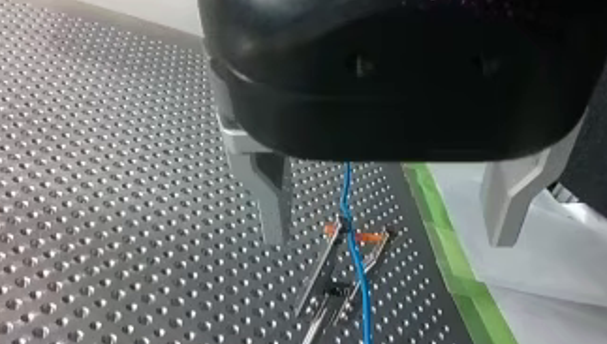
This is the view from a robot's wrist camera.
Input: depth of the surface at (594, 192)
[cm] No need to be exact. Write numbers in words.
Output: eighty-six centimetres
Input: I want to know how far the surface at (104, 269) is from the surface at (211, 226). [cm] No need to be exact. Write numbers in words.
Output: eleven centimetres
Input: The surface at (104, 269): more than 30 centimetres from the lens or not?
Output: yes
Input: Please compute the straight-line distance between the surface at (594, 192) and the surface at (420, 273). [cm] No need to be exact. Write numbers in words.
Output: forty-seven centimetres
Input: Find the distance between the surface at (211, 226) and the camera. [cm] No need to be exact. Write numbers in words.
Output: fifty centimetres
